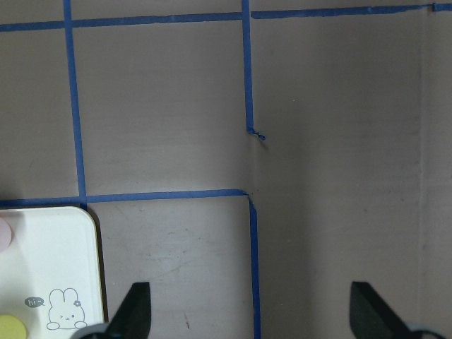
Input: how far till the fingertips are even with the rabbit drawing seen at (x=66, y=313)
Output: That'd be 295 millimeters.
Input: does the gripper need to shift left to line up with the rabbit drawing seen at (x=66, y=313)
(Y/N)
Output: Y
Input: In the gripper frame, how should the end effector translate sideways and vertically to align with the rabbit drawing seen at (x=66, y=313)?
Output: Go 250 millimeters to the left and 186 millimeters down.
